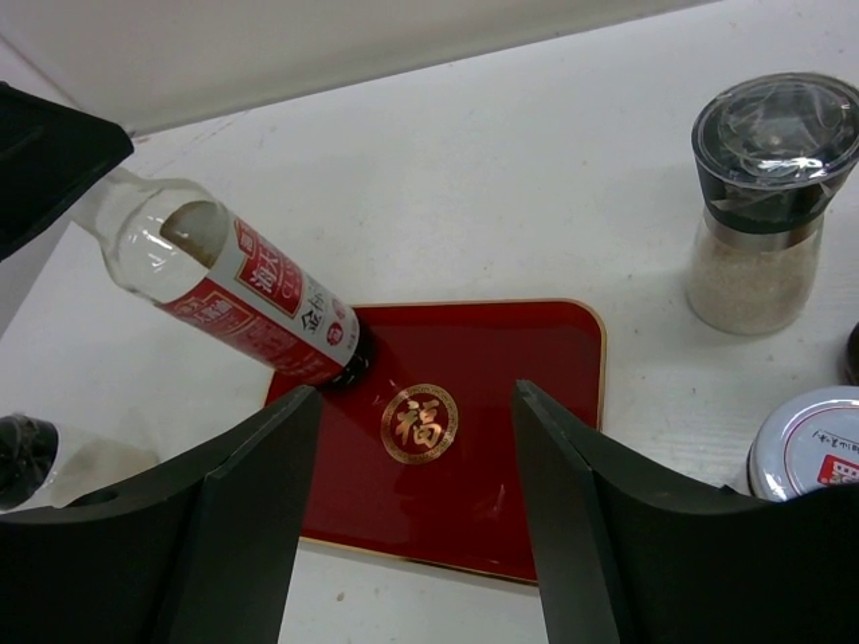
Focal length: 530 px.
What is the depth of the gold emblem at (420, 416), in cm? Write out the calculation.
Actual span ≈ 5.3 cm
Edge pixels: (420, 385), (420, 463)
Span in the image = 463 - 385 = 78 px
Depth = focal length · actual span / span in the image = 530 · 5.3 / 78 = 36.0 cm
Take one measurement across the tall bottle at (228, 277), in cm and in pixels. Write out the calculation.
Actual span ≈ 5.9 cm
Edge pixels: (191, 323), (262, 237)
Span in the image = √((262 - 191)² + (323 - 237)²) = 112 px
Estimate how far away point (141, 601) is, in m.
0.06
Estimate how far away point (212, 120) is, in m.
0.67
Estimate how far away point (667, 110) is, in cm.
40.0
